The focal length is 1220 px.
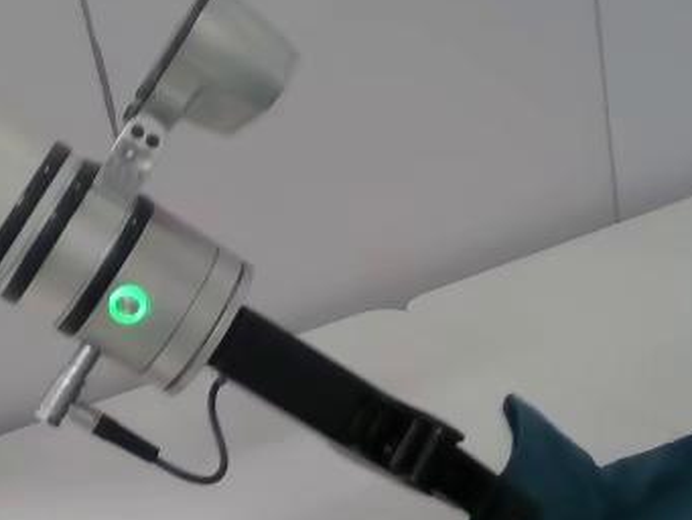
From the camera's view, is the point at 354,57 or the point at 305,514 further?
the point at 354,57

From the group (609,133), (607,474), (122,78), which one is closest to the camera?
(607,474)

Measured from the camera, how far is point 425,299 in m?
0.88

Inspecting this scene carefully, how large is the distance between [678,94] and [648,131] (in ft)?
0.12

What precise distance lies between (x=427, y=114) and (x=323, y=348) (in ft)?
0.60

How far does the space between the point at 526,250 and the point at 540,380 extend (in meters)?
0.24

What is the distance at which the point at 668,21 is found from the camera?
0.95 meters

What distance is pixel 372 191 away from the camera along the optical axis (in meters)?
0.87

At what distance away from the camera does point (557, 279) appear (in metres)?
0.87

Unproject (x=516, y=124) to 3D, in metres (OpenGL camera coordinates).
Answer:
(0.125, 0.099, -0.914)

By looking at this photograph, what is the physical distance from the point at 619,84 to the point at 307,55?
0.27 meters

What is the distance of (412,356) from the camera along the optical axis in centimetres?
78.5

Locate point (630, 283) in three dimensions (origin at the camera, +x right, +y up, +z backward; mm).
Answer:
(191, -16, -838)

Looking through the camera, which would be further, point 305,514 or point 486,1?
point 486,1

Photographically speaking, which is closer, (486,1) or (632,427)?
(632,427)

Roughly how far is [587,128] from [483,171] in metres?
0.10

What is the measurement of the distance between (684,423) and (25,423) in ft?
1.33

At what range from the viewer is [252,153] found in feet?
2.67

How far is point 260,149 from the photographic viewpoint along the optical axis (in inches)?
32.17

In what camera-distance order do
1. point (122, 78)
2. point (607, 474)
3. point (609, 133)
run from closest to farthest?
1. point (607, 474)
2. point (122, 78)
3. point (609, 133)

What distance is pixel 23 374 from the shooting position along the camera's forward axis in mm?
771

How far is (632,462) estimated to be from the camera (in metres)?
0.59

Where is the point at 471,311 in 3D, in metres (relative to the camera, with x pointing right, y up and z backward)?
(0.086, -0.035, -0.842)
